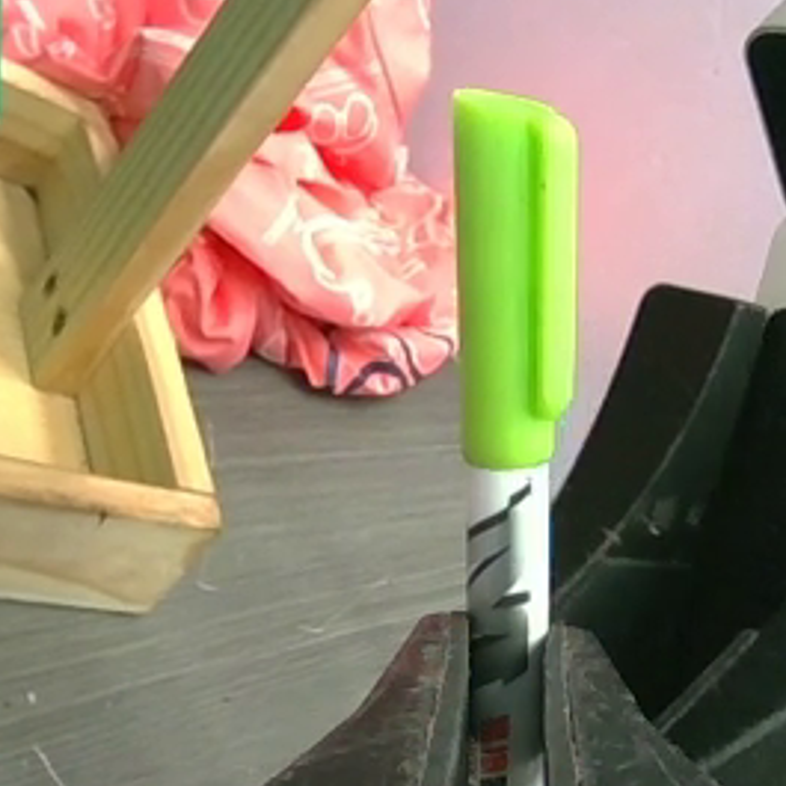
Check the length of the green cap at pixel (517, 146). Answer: 4 cm
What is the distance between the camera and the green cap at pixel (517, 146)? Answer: 12 cm
